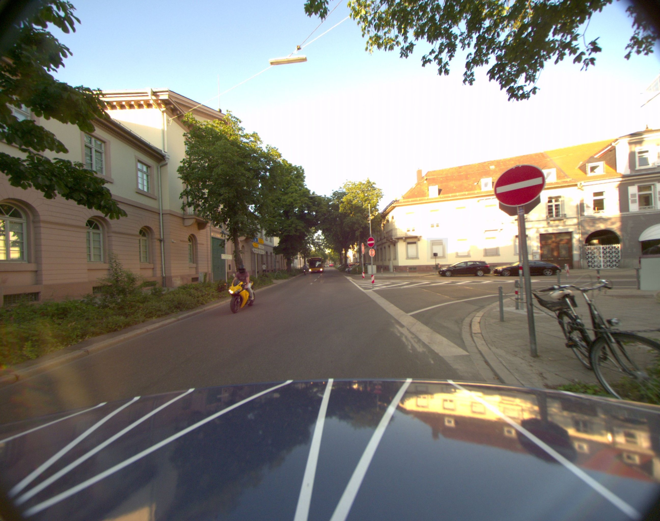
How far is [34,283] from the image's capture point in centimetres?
941

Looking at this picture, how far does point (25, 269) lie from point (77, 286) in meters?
1.82

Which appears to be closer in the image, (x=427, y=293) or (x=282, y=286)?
(x=427, y=293)

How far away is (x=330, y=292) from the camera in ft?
43.4

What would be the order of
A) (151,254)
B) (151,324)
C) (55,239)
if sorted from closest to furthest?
(151,324)
(55,239)
(151,254)

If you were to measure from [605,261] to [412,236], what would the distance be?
64.4ft

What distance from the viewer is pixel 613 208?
21239 mm

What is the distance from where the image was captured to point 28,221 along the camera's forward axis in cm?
935

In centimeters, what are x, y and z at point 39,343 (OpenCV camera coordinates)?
(-550, 151, 437)

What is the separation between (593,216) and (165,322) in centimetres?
3374

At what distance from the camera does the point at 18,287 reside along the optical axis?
29.3ft

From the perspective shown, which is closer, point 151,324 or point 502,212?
point 502,212

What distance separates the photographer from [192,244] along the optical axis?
19.5 meters

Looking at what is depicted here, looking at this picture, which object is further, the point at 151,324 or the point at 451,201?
the point at 451,201

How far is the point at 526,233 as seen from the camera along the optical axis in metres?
23.7

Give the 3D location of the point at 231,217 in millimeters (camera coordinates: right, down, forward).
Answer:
(-6062, -2733, 14001)

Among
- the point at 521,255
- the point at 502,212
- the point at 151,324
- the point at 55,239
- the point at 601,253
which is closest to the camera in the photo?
the point at 502,212

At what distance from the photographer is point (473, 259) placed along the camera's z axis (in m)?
25.5

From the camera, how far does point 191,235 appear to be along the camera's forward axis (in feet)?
62.6

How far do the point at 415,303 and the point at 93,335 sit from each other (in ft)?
31.5

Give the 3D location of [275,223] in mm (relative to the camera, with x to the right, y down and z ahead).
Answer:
(-6865, -4866, 28667)

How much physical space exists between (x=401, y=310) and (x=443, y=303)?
2.31m

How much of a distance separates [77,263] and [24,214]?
2.52 metres
